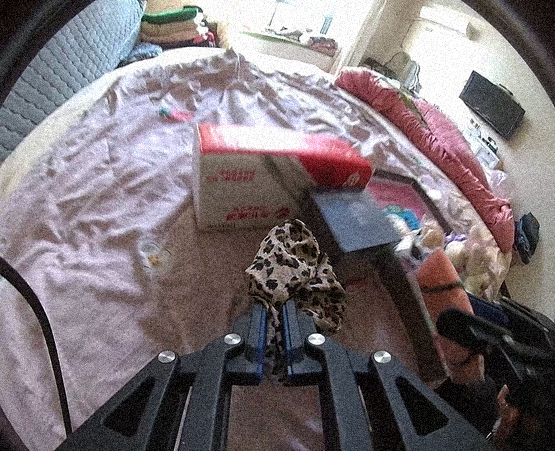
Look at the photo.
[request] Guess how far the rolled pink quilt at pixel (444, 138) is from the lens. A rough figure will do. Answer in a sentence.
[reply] It's 669mm away.
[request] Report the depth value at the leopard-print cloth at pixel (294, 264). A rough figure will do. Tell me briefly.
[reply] Looks like 122mm.
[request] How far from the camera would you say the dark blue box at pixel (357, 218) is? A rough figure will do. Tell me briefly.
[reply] Looks like 176mm.
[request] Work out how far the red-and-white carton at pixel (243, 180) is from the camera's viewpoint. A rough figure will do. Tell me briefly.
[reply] 164mm.
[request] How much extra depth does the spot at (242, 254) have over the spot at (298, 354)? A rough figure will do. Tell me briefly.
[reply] About 118mm further away.
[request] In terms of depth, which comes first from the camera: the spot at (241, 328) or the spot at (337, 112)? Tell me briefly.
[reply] Looks like the spot at (241, 328).
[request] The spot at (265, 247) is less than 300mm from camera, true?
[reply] yes
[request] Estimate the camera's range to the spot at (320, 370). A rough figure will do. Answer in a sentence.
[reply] That's 66mm.
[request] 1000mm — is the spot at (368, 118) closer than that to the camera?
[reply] yes
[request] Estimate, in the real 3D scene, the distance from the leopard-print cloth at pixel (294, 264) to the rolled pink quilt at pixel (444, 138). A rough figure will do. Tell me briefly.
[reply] approx 1069mm
